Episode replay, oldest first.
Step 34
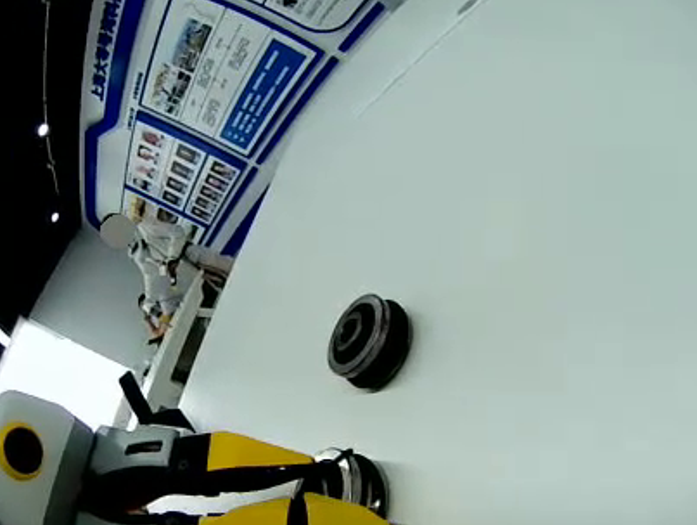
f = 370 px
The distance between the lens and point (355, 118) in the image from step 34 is 19 in.
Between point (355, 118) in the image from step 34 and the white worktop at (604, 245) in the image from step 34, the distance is 18 in.
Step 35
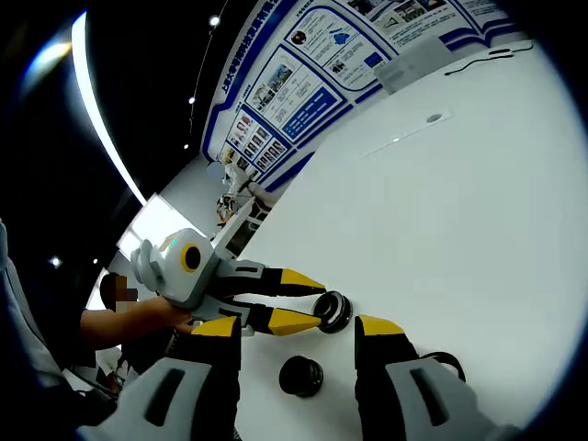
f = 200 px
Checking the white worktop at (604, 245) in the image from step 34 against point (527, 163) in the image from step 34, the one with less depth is the white worktop at (604, 245) in the image from step 34.
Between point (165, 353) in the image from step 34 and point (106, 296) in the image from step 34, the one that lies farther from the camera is point (106, 296) in the image from step 34.
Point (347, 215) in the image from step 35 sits 12 in from the camera.
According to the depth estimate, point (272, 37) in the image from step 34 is 76 in from the camera.
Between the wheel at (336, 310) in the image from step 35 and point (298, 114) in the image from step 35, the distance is 102 in.
